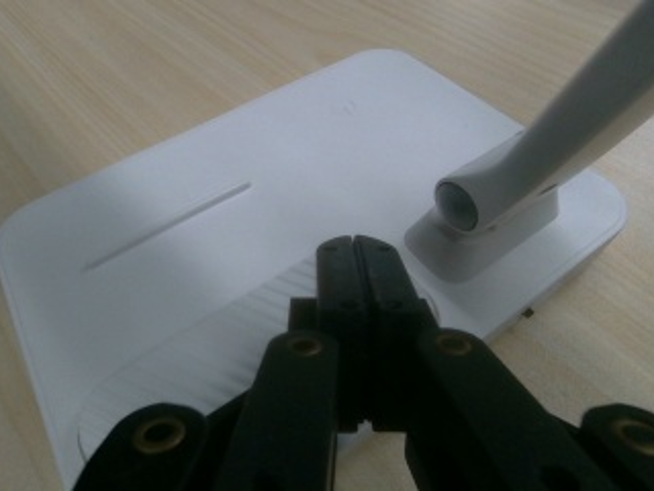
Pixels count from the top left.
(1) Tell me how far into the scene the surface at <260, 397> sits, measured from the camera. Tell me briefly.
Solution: Relative to the camera, the surface at <260, 397> sits at a depth of 2.3in.
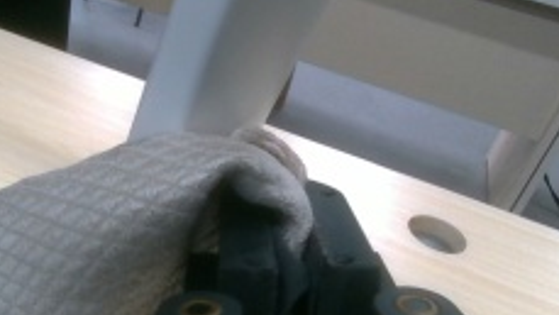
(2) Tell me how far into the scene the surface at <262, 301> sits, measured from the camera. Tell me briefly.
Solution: Relative to the camera, the surface at <262, 301> sits at a depth of 2.9in.
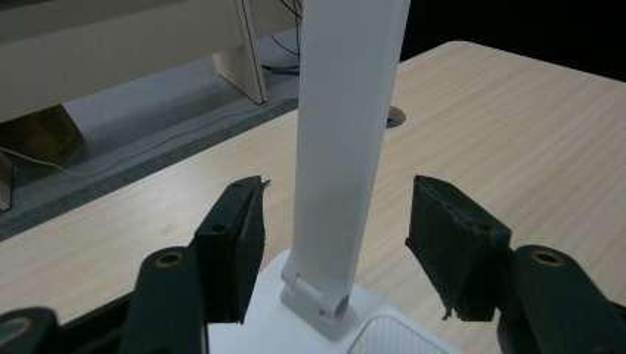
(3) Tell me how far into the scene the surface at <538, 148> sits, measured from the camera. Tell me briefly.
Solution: Relative to the camera, the surface at <538, 148> sits at a depth of 12.1in.
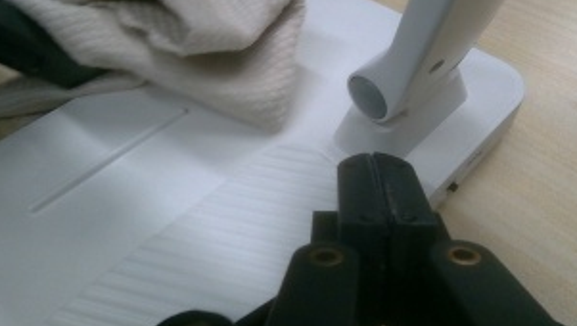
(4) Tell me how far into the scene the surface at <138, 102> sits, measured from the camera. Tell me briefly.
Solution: Relative to the camera, the surface at <138, 102> sits at a depth of 6.1in.
